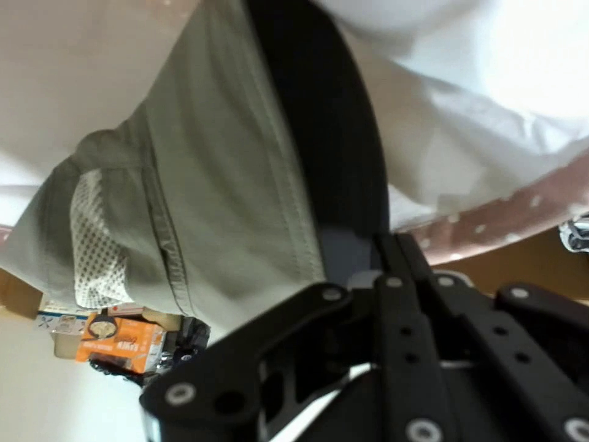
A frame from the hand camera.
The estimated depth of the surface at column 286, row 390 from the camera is 10.6 cm.
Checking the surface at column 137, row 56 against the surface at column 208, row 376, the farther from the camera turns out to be the surface at column 137, row 56.
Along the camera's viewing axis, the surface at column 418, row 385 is 7.9 cm out.
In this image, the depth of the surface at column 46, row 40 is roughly 26.4 cm.
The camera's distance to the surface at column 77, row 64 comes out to 27.1 cm.
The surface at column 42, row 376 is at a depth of 241.4 cm.
